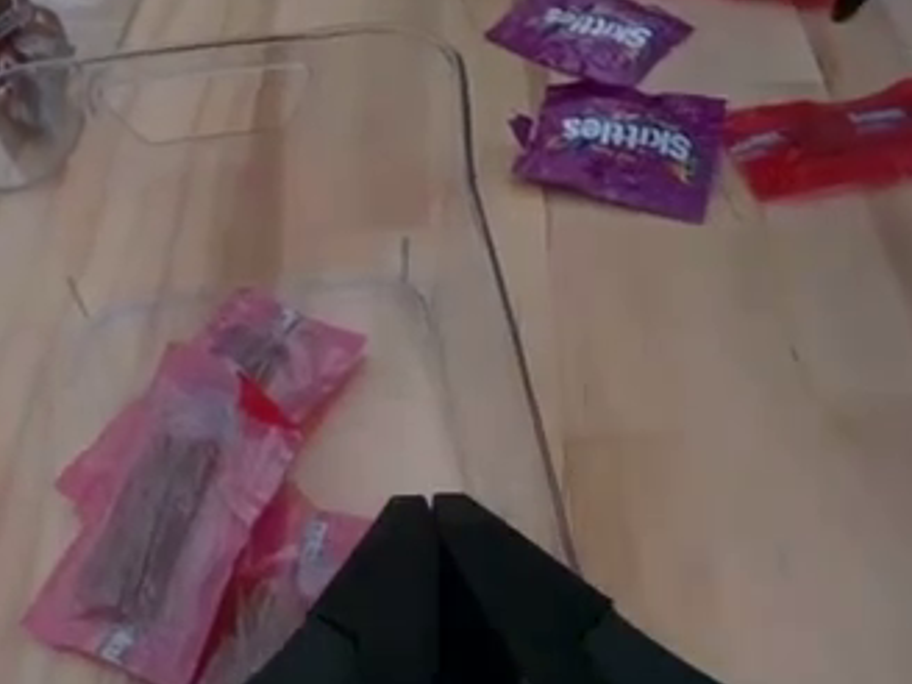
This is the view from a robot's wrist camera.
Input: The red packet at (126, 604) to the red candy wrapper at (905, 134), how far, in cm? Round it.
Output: Around 39 cm
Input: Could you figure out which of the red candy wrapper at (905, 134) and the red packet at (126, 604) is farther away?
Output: The red candy wrapper
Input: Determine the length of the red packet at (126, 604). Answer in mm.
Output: Around 112 mm
